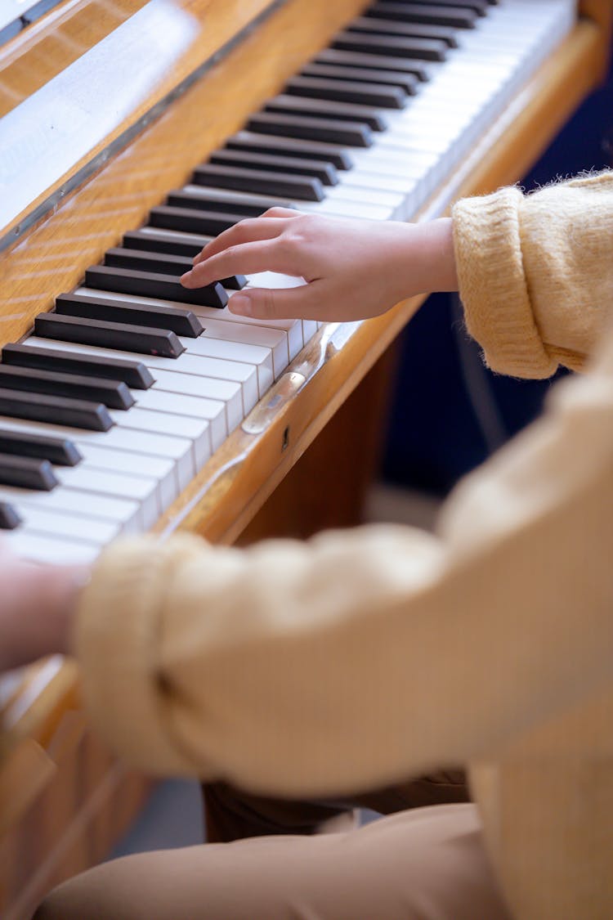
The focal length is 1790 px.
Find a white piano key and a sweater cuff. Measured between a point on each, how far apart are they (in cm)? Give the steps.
White piano key: pixel (174, 365), depth ≈ 104.9 cm
Sweater cuff: pixel (127, 652), depth ≈ 77.2 cm
Offset across the image ≈ 13.8 cm
Depth offset = 104.9 - 77.2 = 27.7 cm
Straight-line distance = √(offset across the image² + depth offset²) = √(13.8² + 27.7²) = 30.9 cm
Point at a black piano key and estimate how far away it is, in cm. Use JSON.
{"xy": [108, 336], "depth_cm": 106.2}
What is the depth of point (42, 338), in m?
1.07
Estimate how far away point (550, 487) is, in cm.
74.4
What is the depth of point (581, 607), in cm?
74.3
